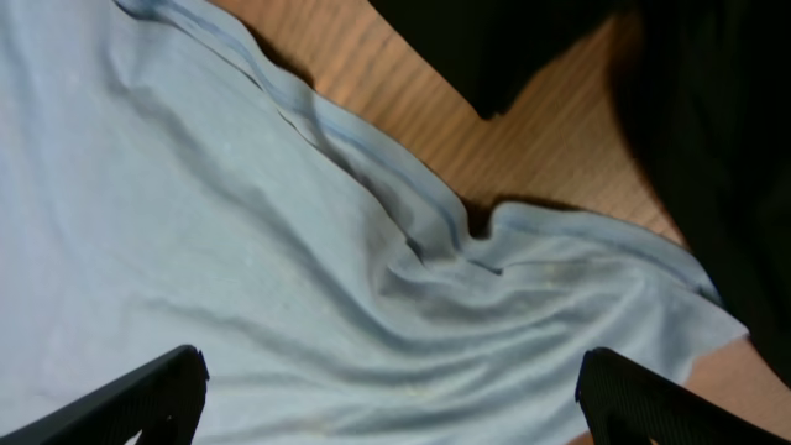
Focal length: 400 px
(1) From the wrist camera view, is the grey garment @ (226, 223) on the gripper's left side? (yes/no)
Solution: Yes
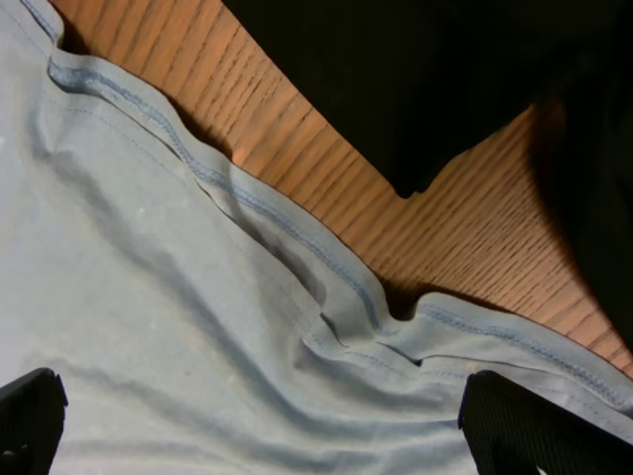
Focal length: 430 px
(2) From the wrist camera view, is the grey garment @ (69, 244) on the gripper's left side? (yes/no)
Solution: Yes
